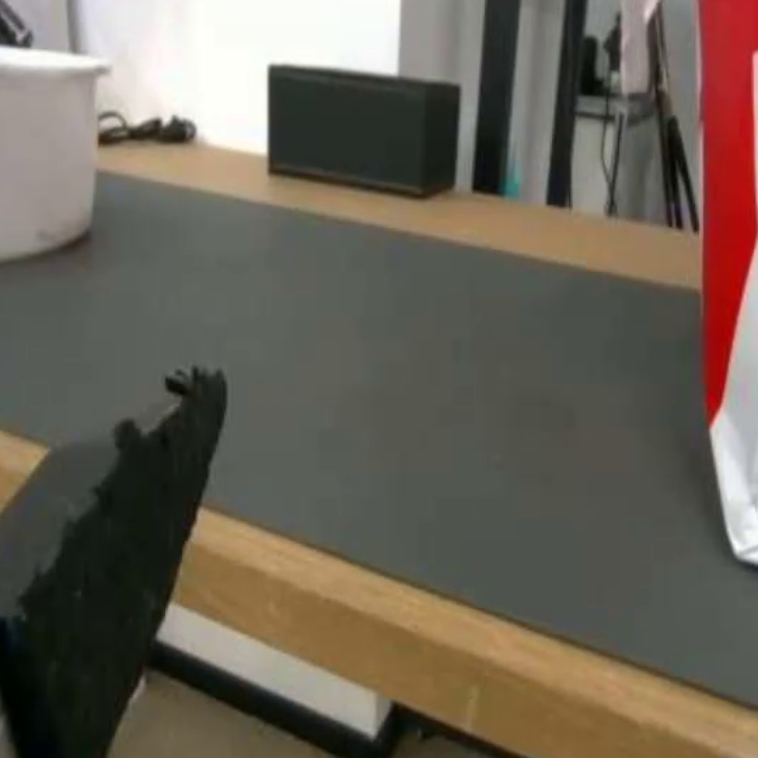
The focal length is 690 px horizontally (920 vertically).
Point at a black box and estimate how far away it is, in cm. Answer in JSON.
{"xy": [364, 131], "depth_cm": 77.8}
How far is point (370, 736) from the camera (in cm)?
120.1
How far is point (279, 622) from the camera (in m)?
0.260
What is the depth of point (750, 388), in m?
0.246
